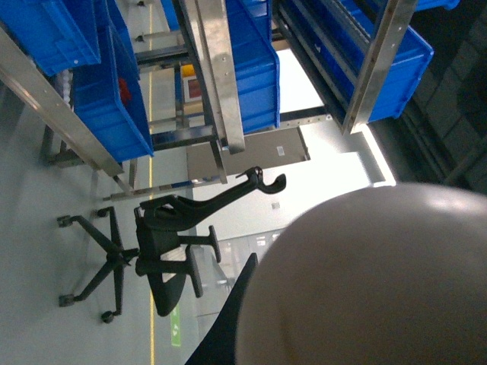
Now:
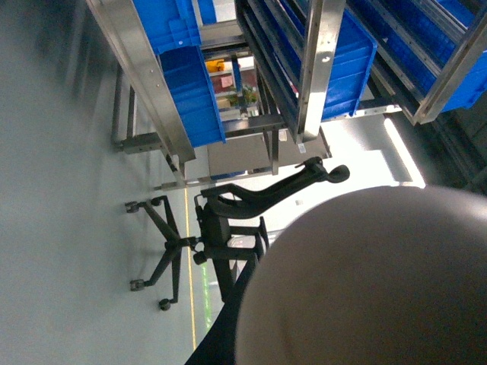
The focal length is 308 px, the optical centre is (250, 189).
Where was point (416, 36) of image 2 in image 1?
[339, 46]
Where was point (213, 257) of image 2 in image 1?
[146, 270]
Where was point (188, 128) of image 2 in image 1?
[108, 142]
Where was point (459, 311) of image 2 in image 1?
on the gripper
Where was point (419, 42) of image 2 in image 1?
[341, 53]
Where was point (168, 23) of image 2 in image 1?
[55, 44]
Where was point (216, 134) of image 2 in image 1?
[141, 149]
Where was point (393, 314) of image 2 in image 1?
on the gripper
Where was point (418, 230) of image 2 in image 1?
on the gripper
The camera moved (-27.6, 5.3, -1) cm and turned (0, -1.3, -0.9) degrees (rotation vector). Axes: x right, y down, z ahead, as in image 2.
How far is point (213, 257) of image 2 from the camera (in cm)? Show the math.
Same point in image 1: (146, 270)
Lens distortion: small
With the camera's turn undone = (146, 270) rotated by (0, 1.3, 0.9) degrees = (152, 268)
Shift in x = 152 - 213 = -61 px
Pixels from centre = 152 - 250 = -98 px
Depth = (focal length × move right - pixels from centre × move ahead) / shift = (308 × (-27.6) - (-98) × (-1)) / (-61) = (-8500.8 - 98) / (-61) = -8598.8 / (-61) = 141.0 cm
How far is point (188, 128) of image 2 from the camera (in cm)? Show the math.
Same point in image 1: (108, 142)
Lens distortion: small
With the camera's turn undone = (108, 142) rotated by (0, 1.3, 0.9) degrees = (117, 140)
Shift in x = 117 - 188 = -71 px
Pixels from centre = 117 - 250 = -133 px
Depth = (focal length × move right - pixels from centre × move ahead) / shift = (308 × (-27.6) - (-133) × (-1)) / (-71) = (-8500.8 - 133) / (-71) = -8633.8 / (-71) = 121.6 cm
